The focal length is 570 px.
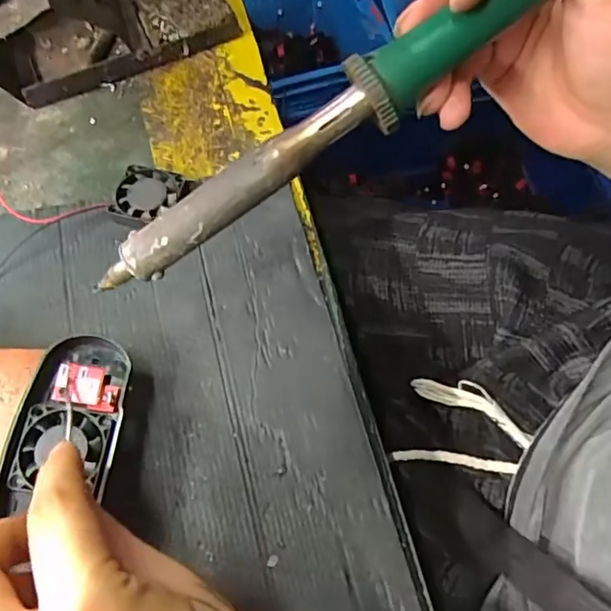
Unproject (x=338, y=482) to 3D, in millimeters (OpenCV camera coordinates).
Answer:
(16, 90, 290)

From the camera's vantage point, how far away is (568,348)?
0.380m

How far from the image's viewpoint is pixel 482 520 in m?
0.355

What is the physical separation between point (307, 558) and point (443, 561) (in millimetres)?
132

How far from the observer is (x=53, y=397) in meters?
0.276

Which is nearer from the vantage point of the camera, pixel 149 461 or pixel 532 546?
pixel 149 461

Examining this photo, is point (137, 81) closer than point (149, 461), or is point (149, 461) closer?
point (149, 461)

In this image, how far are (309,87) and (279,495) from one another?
0.824 meters

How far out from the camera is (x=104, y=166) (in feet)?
1.232

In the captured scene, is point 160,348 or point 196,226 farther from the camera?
point 160,348

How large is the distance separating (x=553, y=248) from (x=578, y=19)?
21.6cm

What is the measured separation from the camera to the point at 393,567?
0.275 m

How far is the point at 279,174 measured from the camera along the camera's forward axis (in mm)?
229

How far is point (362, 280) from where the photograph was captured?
405 millimetres

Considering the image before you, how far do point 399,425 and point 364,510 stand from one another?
0.461ft

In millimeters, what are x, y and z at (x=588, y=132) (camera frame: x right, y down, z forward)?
(124, -76, 254)

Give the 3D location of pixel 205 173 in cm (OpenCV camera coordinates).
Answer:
(-6.7, -8.8, 37.2)

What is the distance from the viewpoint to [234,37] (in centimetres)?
41.4

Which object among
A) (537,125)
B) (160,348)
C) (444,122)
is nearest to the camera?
(444,122)

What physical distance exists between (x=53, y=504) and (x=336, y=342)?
176 mm

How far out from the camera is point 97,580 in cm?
16.8

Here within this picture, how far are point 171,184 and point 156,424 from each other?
5.90 inches

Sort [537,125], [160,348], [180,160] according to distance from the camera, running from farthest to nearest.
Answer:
[180,160]
[160,348]
[537,125]
